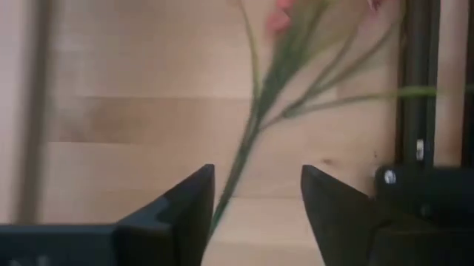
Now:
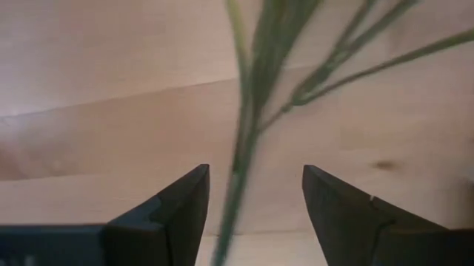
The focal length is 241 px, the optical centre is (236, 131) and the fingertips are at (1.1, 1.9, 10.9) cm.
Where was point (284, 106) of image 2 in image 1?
[276, 118]
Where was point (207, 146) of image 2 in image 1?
[218, 136]
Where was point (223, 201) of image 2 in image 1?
[228, 172]
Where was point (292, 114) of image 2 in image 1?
[280, 123]
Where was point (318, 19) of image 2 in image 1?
[301, 73]
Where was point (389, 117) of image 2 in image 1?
[333, 134]
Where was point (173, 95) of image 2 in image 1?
[198, 102]
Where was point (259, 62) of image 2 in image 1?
[265, 91]
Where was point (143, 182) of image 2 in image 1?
[172, 155]
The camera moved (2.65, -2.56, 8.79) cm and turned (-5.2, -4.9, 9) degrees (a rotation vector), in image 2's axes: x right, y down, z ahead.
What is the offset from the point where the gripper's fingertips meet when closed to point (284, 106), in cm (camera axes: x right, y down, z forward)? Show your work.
Same point in image 1: (276, 118)
Lens distortion: small
Corrected for the turn = (276, 118) rotated by (5.2, 4.9, -9) degrees = (294, 88)
Disparity in y = 88 - 106 = -18 px
Pixels from centre = 88 - 131 = -43 px
Depth = (focal length * move down - pixels from centre * move ahead) / disparity = (241 * (-2.56) - (-43) * 8.79) / (-18) = (-616.96 - (-377.97)) / (-18) = -238.99 / (-18) = 13.3 cm
Right of the camera = (x - centre x) * depth / focal length = (284 - 236) * 13.3 / 241 = 2.6 cm
Down from the camera = (y - centre y) * depth / focal length = (106 - 131) * 13.3 / 241 = -1.4 cm
Offset = (right, down, depth) - fingertips = (2.6, -1.4, 13.3) - (1.1, 1.9, 10.9) = (1.5, -3.3, 2.4) cm
Would the fingertips close on that exact spot? no
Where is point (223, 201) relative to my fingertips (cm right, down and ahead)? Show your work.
Same point in image 1: (228, 172)
Lens distortion: small
Corrected for the turn = (228, 172) rotated by (5.2, 4.9, -9) degrees = (253, 149)
Disparity in y = 149 - 201 = -52 px
Pixels from centre = 149 - 131 = 18 px
Depth = (focal length * move down - pixels from centre * move ahead) / disparity = (241 * (-2.56) - 18 * 8.79) / (-52) = (-616.96 - 158.22) / (-52) = -775.18 / (-52) = 14.9 cm
Right of the camera = (x - centre x) * depth / focal length = (223 - 236) * 14.9 / 241 = -0.8 cm
Down from the camera = (y - centre y) * depth / focal length = (201 - 131) * 14.9 / 241 = 4.3 cm
Offset = (right, down, depth) - fingertips = (-0.8, 4.3, 14.9) - (1.1, 1.9, 10.9) = (-1.9, 2.4, 4.0) cm
Would the fingertips close on that exact spot? no
